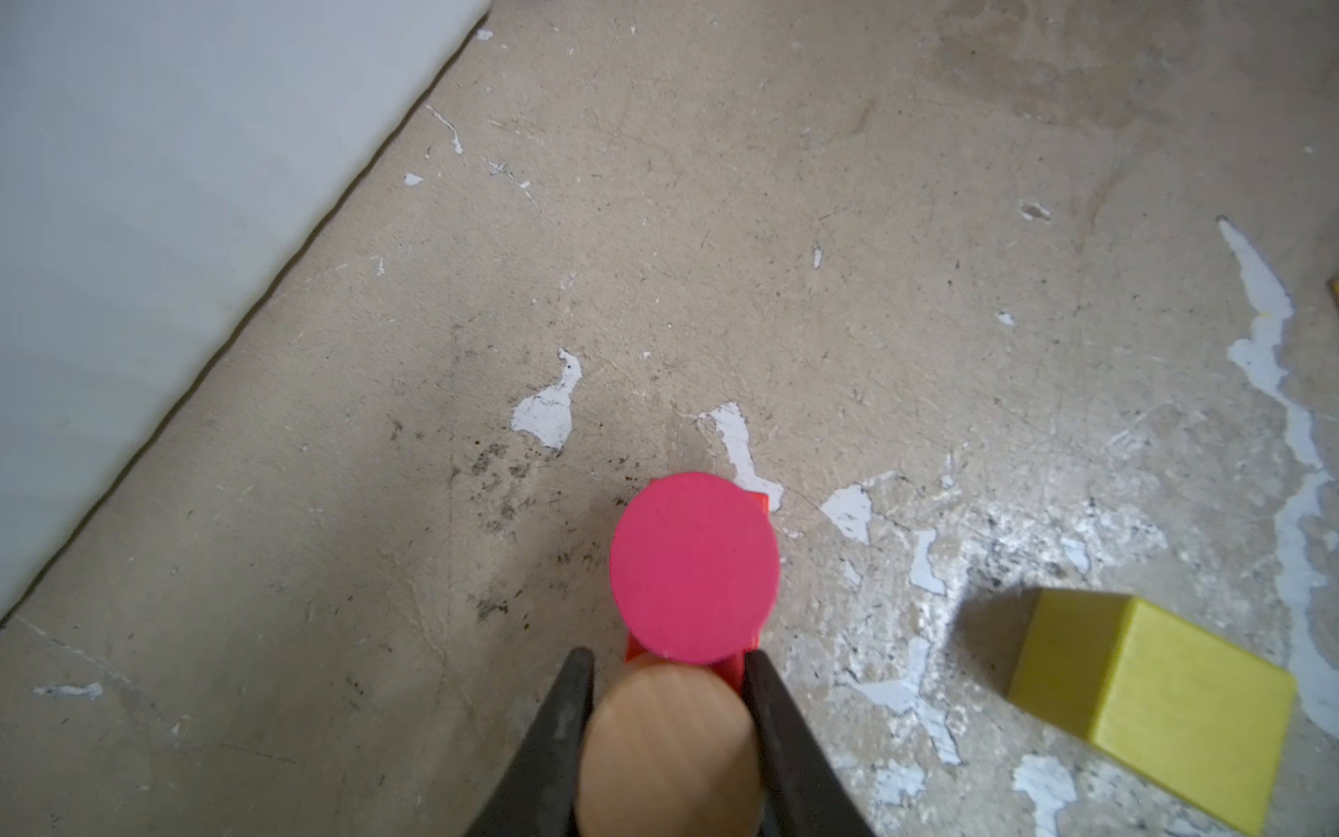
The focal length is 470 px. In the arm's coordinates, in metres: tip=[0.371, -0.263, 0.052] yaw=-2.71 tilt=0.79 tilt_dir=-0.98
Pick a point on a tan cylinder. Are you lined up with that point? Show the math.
Tan cylinder: at (667, 754)
Spot straight below the gripper: (662, 684)
Error right in the image ~ 0.004 m
Error up in the image ~ -0.005 m
Image right, in the arm's axes = (cos(yaw), sin(yaw)) = (cos(-2.71), sin(-2.71)) = (-0.908, -0.418)
Image up, in the arm's axes = (-sin(yaw), cos(yaw)) = (0.418, -0.908)
Move = error right * image right + error up * image up = 0.004 * (-0.908, -0.418) + (-0.005) * (0.418, -0.908) = (-0.006, 0.003) m
Goal = tip + move = (0.371, -0.263) + (-0.006, 0.003) = (0.365, -0.260) m
Length of the move = sqrt((-0.006)**2 + 0.003**2) = 0.007 m
Lined up (within 0.02 m)? 0.007 < 0.02, so yes
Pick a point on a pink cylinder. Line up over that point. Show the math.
Pink cylinder: at (694, 567)
Spot straight below the gripper: (662, 684)
Error right in the image ~ 0.010 m
Error up in the image ~ 0.021 m
Image right, in the arm's axes = (cos(yaw), sin(yaw)) = (cos(-2.71), sin(-2.71)) = (-0.908, -0.418)
Image up, in the arm's axes = (-sin(yaw), cos(yaw)) = (0.418, -0.908)
Move = error right * image right + error up * image up = 0.010 * (-0.908, -0.418) + 0.021 * (0.418, -0.908) = (0.000, -0.023) m
Goal = tip + move = (0.371, -0.263) + (0.000, -0.023) = (0.371, -0.286) m
Length of the move = sqrt(0.000**2 + (-0.023)**2) = 0.023 m
Already lined up (within 0.02 m)? 0.023 >= 0.02, so no
